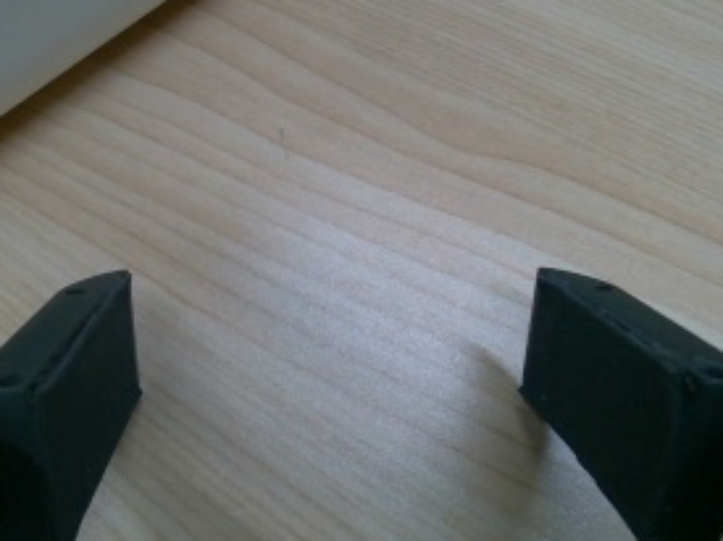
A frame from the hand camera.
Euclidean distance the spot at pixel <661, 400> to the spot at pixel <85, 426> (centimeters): 7
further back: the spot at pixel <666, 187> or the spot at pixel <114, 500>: spot at pixel <666, 187>
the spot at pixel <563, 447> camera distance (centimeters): 11
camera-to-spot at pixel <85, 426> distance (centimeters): 7
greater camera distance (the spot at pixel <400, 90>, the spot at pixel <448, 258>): spot at pixel <400, 90>
